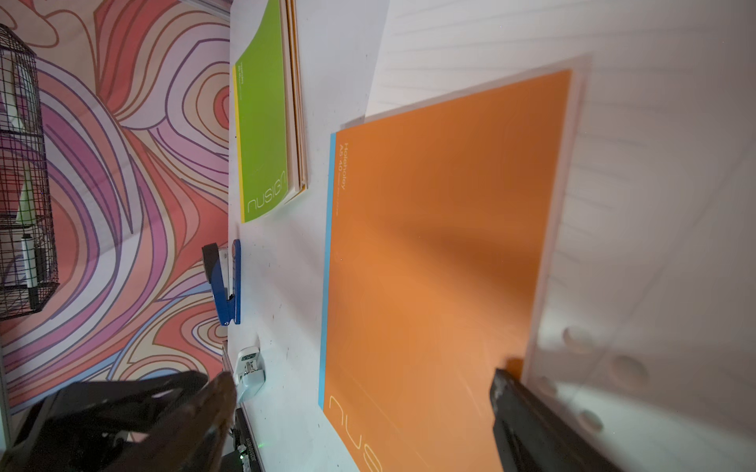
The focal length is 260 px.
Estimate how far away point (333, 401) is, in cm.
21.2
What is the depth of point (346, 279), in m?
0.192
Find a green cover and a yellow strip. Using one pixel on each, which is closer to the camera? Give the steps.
Green cover: pixel (258, 67), depth ~ 31.8 cm
Yellow strip: pixel (242, 209), depth ~ 35.5 cm
Comparison: 31.8 < 35.5
Closer: green cover
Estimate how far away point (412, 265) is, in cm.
13.9
